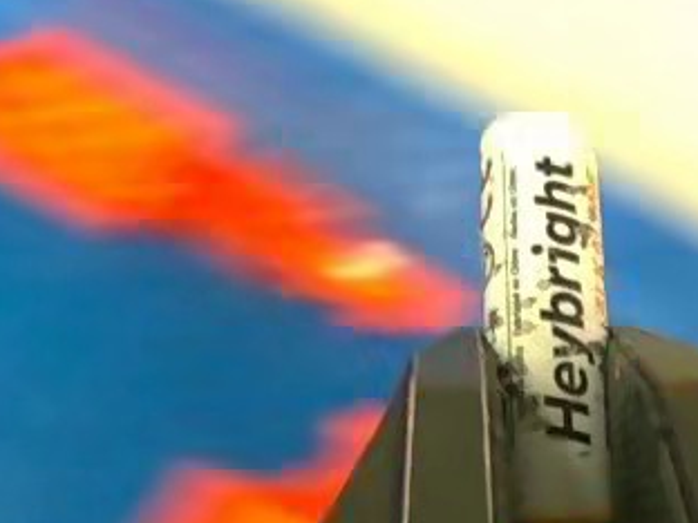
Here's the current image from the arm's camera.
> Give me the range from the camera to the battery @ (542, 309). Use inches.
about 3.7 inches
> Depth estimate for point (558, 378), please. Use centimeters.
about 8.9 centimeters
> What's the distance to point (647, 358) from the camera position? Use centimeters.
about 7.9 centimeters
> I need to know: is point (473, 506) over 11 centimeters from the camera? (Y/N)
N
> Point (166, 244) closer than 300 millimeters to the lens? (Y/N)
Y
